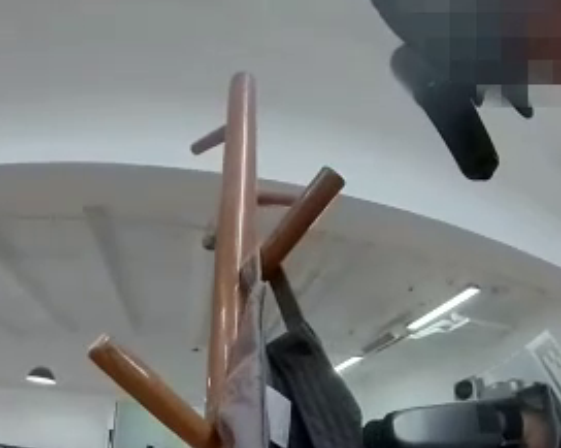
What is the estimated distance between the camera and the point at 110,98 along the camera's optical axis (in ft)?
3.755

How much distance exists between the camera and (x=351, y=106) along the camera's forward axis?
4.818 feet

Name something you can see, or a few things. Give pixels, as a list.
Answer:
- coat stand (236, 271)

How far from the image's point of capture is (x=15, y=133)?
970mm

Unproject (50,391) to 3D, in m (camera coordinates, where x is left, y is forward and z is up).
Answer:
(4.461, 4.416, -2.872)

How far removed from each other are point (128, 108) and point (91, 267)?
10.844ft

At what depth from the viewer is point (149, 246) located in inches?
137.51

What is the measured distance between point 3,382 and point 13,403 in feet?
1.514

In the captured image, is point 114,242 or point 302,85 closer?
point 302,85

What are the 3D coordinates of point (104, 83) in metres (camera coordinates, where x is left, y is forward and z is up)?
(0.670, 1.193, 0.608)

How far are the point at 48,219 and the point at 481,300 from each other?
190.97 inches

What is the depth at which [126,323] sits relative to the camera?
4878mm

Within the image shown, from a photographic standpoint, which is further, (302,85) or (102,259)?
(102,259)

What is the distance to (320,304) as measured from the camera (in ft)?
14.056

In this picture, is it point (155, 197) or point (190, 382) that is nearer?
point (155, 197)

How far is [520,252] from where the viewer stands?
4.363 feet

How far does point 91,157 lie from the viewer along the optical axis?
95.1 centimetres

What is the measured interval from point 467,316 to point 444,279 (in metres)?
0.524
